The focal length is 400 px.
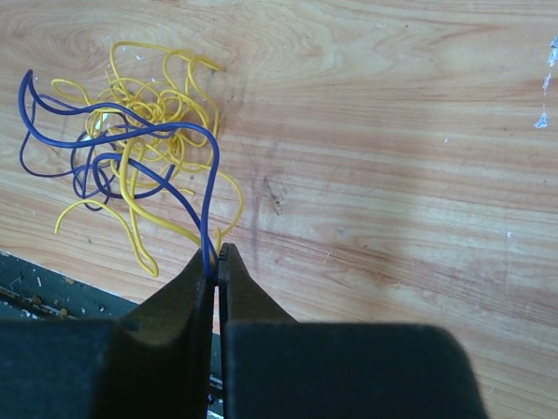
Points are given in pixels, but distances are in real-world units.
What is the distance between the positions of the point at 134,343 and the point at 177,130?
8.62 inches

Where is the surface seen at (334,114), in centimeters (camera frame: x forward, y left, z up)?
(22.0, -2.9, 5.1)

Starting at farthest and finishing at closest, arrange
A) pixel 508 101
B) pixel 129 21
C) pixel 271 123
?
pixel 129 21, pixel 271 123, pixel 508 101

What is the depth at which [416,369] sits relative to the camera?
33mm

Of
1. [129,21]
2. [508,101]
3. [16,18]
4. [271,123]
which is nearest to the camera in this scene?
[508,101]

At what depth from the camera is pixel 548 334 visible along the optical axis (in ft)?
0.63

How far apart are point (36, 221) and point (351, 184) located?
234 mm

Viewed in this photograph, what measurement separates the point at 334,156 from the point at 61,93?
207 millimetres

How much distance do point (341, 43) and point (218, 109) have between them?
79mm

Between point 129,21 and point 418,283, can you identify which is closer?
point 418,283

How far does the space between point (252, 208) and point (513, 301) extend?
0.444 feet

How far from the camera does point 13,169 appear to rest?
29.4 cm

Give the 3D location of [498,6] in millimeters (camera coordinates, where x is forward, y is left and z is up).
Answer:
(196, -102, 95)

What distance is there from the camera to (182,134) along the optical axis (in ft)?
0.81

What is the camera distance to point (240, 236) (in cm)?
23.7

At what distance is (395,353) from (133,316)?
0.06 m

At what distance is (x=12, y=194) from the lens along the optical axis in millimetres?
295

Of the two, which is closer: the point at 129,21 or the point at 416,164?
the point at 416,164

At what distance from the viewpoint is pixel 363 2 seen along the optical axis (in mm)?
214

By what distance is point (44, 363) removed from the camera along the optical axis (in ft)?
0.10

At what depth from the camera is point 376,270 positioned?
0.21 m

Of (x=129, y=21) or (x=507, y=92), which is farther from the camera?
(x=129, y=21)

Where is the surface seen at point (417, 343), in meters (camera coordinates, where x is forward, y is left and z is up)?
(0.034, -0.011, -0.011)
